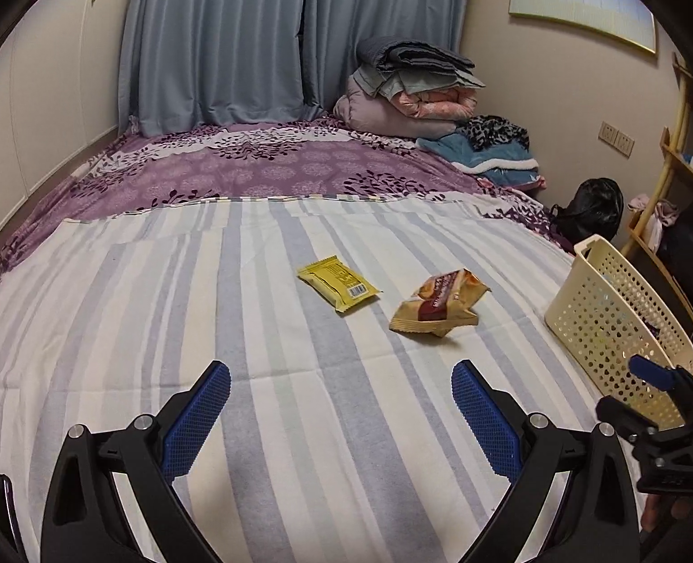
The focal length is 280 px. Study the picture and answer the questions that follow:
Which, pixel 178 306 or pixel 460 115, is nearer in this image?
pixel 178 306

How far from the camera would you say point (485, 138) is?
1.012 m

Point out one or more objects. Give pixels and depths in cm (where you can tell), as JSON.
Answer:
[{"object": "blue curtains", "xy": [234, 59], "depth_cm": 90.4}, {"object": "wooden shelf", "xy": [671, 180]}, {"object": "yellow snack packet", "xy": [338, 284], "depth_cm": 27.4}]

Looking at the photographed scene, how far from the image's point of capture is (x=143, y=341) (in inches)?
7.93

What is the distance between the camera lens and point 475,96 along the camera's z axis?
1.056 metres

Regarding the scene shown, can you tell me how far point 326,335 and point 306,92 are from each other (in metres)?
1.351

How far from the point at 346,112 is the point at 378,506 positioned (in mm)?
1440

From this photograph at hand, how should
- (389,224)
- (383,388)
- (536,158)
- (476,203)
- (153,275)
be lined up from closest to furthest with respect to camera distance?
(383,388) → (153,275) → (389,224) → (476,203) → (536,158)

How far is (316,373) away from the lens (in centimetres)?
21.0

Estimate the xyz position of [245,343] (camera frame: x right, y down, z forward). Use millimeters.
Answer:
(-85, 53, 221)

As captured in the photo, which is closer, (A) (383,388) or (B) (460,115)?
(A) (383,388)

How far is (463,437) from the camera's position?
6.94 inches

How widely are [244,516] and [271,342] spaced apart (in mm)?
145

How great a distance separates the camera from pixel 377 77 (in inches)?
40.29

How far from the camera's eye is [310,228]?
1.292 feet

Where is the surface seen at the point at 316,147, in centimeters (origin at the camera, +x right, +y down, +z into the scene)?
(-10.7, -49.1, 92.9)

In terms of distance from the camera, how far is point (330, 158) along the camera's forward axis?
85.7cm

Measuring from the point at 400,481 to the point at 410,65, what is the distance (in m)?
1.325
